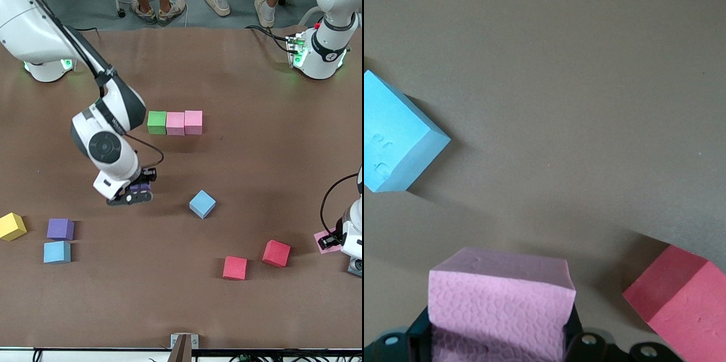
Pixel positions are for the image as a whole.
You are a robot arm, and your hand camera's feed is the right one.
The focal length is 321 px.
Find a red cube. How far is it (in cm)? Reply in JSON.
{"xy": [694, 306], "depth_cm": 21.9}
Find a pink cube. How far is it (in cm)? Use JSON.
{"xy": [499, 318], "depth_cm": 12.4}
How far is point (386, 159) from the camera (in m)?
0.221
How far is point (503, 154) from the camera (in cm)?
27.6
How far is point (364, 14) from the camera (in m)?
0.273
